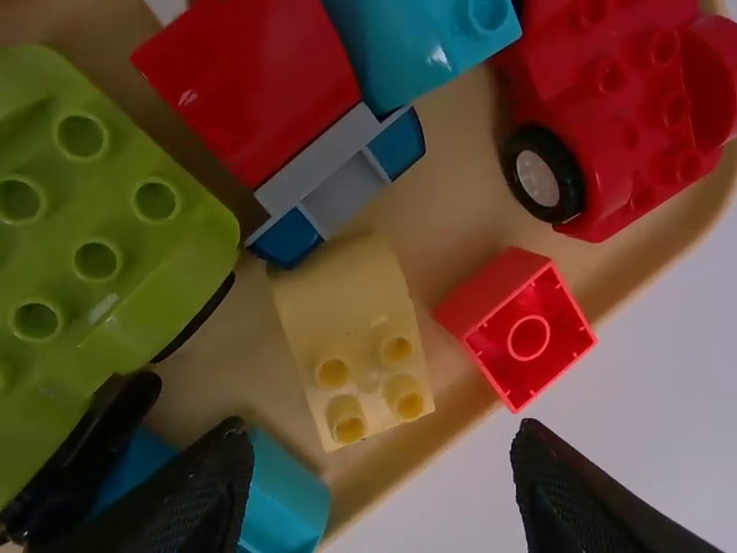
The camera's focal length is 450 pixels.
Would a gripper nudging the larger red block at (257, 74) straight to the image's closest side edge push it left or right?

left

If someone pokes the left side of the yellow brick at (347, 310) from the camera's perspective, does it slide closer or farther with respect to the lime-green block at (116, 244)?

farther

Suppose I rotate this shot 90° clockwise to make it portrait. Will the lime-green block at (116, 244) sit higher or lower in the frame than the yellow brick at (347, 310)?

higher

Turn the image a quarter turn anticlockwise: which of the larger red block at (257, 74) or the yellow brick at (347, 310) is then nearer the right-hand edge?

the yellow brick

